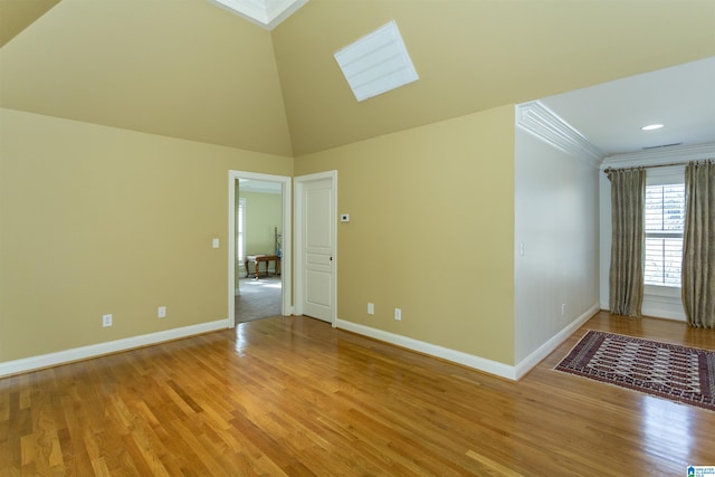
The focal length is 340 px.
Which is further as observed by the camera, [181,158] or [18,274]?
[181,158]

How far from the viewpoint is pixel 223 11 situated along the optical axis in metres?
3.03

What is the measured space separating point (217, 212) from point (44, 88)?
199 cm

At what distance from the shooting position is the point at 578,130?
393cm

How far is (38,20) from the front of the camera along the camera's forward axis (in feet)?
8.56

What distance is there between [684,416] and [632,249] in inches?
138

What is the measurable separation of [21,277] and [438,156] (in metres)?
4.18

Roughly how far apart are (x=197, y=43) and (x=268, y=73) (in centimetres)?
81

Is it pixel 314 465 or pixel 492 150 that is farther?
pixel 492 150

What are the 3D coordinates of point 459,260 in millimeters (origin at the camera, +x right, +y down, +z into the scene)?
(1014, 222, 3340)

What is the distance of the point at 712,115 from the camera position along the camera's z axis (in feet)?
11.1

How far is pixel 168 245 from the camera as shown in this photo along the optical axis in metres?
4.05

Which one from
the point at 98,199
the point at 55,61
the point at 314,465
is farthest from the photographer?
the point at 98,199

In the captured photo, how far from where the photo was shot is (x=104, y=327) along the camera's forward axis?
363cm

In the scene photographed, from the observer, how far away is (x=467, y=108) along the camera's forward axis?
319 cm

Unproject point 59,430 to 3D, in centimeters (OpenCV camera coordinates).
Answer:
(-200, 129, 227)

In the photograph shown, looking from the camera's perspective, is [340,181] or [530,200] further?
[340,181]

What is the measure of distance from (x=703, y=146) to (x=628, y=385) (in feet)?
12.6

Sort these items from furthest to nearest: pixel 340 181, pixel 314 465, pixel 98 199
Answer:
pixel 340 181 > pixel 98 199 > pixel 314 465

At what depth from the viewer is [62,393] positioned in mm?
2771

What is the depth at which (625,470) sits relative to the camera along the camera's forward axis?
188cm

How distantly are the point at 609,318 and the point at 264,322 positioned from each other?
5174mm

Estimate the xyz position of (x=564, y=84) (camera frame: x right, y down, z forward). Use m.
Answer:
(1.64, -1.22, 2.66)
